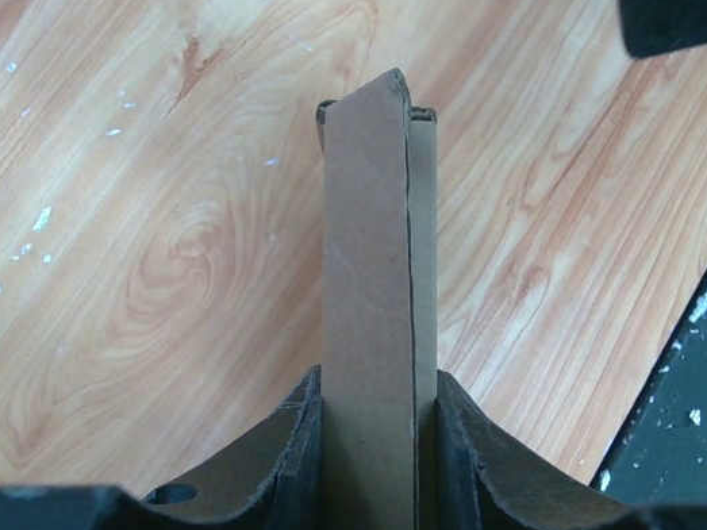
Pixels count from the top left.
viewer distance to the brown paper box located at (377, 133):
5 in
